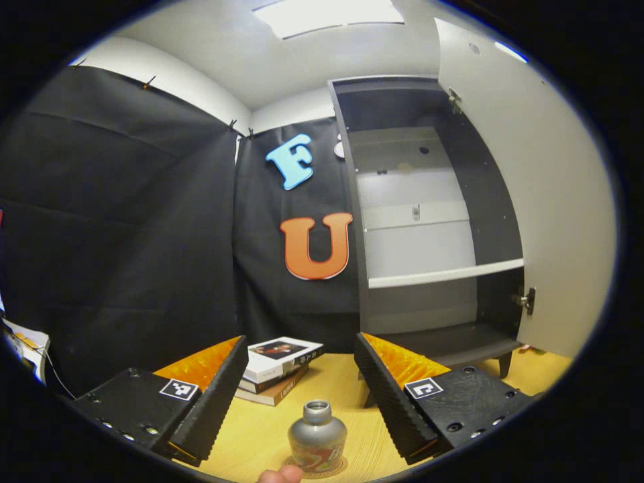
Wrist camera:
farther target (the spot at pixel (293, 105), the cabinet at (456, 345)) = spot at pixel (293, 105)
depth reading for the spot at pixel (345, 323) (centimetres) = 72
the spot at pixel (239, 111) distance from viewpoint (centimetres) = 165
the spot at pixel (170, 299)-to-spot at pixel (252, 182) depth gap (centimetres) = 37
